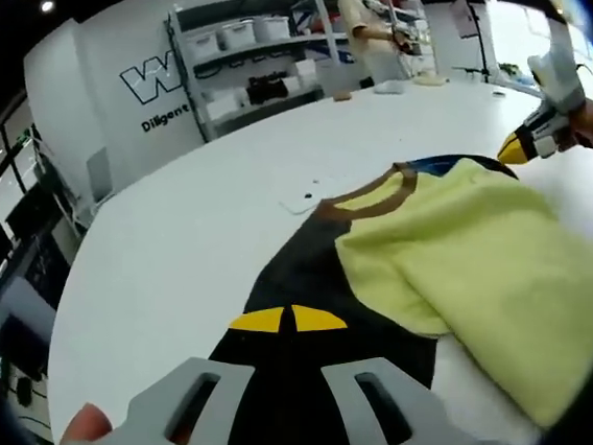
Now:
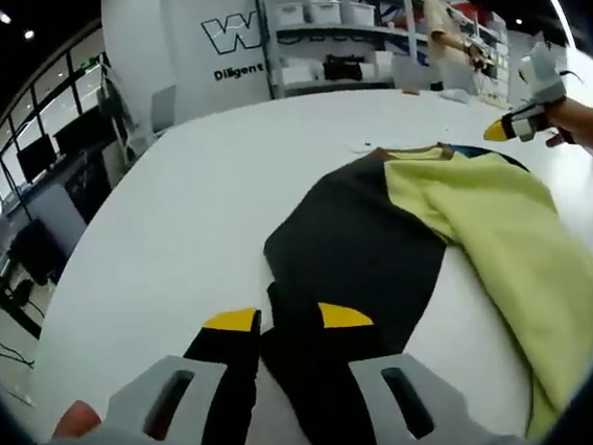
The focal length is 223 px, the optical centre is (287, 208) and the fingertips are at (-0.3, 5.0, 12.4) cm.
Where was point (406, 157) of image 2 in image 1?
[360, 205]
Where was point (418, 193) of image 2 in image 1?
[387, 270]
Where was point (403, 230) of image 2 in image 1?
[381, 336]
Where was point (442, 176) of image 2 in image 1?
[412, 229]
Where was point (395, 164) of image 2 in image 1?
[349, 240]
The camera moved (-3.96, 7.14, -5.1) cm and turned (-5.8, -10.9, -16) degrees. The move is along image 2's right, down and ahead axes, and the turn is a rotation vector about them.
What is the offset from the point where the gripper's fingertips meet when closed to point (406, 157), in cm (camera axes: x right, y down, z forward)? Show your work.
Same point in image 1: (360, 205)
Lens distortion: too large to triangulate
Depth by eye: about 27.3 cm
Right of the camera: about 16.7 cm
Down from the camera: about -7.2 cm
From the fingertips = (right, down, depth) - fingertips = (16.7, -7.2, 27.3) - (-0.3, 5.0, 12.4) = (17.0, -12.2, 14.9) cm
Would closing now pinch that exact spot? no
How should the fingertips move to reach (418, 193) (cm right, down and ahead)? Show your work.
Same point in image 1: (387, 270)
Lens distortion: too large to triangulate
Depth by eye: about 19.7 cm
Right of the camera: about 13.2 cm
Down from the camera: about -1.5 cm
From the fingertips = (right, down, depth) - fingertips = (13.2, -1.5, 19.7) - (-0.3, 5.0, 12.4) = (13.5, -6.5, 7.3) cm
Would closing now pinch that exact spot? no
